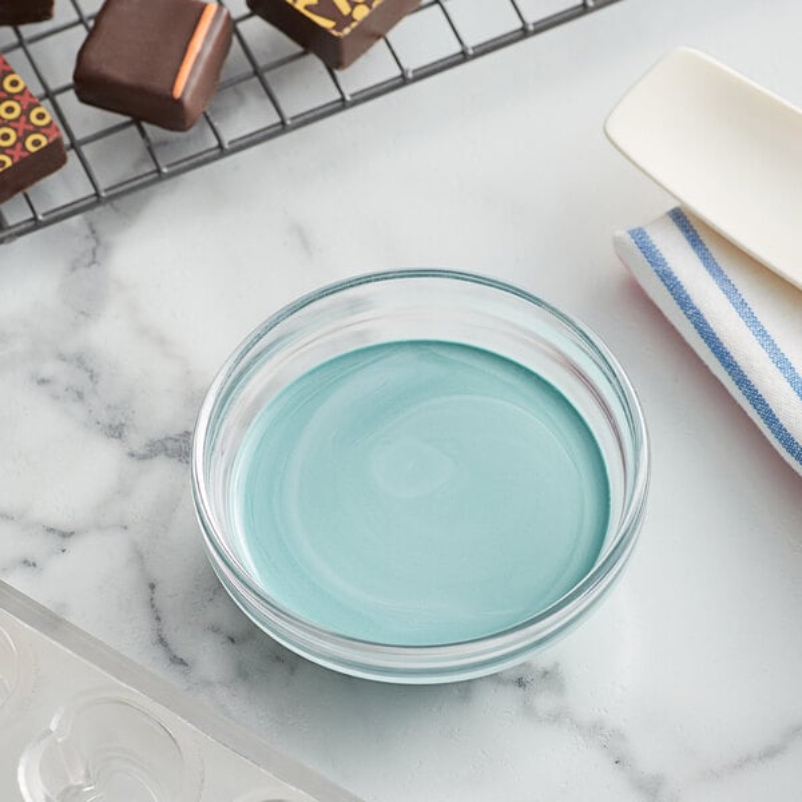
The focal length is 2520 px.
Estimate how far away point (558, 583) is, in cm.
50.6
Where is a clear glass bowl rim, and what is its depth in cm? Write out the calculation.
Location: (440, 650)
Edge pixels: (195, 497), (644, 501)
Size in the image = sqrt((644 - 195)^2 + (501 - 497)^2) = 449 px
Physical size ≈ 8.7 cm
Depth = focal length * physical size / size in the image = 2520 * 8.7 / 449 = 48.8 cm
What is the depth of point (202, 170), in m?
0.58
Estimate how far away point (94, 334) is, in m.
0.56
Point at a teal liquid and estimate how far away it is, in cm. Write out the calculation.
Location: (420, 493)
Edge pixels: (235, 499), (607, 491)
Size in the image = sqrt((607 - 235)^2 + (499 - 491)^2) = 372 px
Physical size ≈ 7.7 cm
Depth = focal length * physical size / size in the image = 2520 * 7.7 / 372 = 52.2 cm
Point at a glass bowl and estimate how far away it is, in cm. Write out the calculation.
Location: (412, 322)
Edge pixels: (191, 467), (640, 419)
Size in the image = sqrt((640 - 191)^2 + (467 - 419)^2) = 452 px
Physical size ≈ 9.4 cm
Depth = focal length * physical size / size in the image = 2520 * 9.4 / 452 = 52.4 cm
